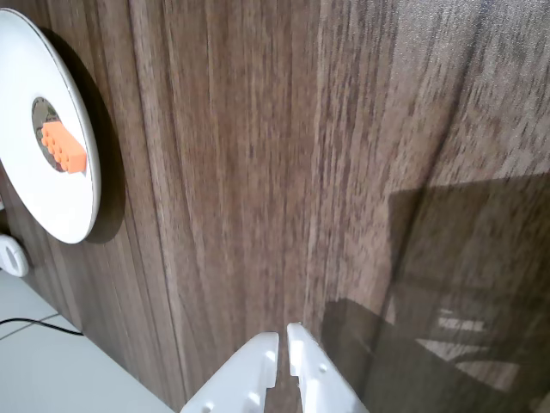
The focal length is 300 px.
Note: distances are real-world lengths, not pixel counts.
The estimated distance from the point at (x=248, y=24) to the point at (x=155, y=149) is 3 inches.
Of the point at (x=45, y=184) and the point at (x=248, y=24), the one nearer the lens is the point at (x=248, y=24).
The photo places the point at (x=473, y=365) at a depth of 4 inches.
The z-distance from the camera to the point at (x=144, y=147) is 7 inches.
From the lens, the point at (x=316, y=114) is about 4 inches away.
